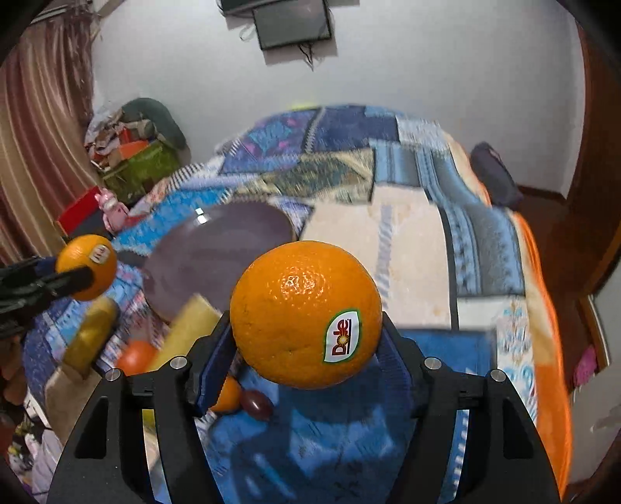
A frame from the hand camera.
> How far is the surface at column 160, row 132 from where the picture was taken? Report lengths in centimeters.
Roughly 126.2 cm.
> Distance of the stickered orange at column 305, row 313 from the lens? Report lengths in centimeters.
Roughly 8.5 cm.
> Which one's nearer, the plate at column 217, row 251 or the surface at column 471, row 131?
The plate at column 217, row 251.
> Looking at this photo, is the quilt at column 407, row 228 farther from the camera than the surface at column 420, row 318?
Yes.
